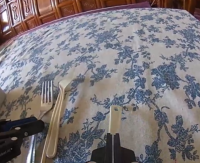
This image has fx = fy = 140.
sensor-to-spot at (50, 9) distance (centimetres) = 120.6
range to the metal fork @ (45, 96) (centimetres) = 23.7
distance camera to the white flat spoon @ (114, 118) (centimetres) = 16.7
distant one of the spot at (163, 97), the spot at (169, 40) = spot at (169, 40)
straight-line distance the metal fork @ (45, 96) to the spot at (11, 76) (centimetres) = 20.4
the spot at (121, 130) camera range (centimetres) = 15.7
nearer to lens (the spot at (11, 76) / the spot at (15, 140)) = spot at (15, 140)
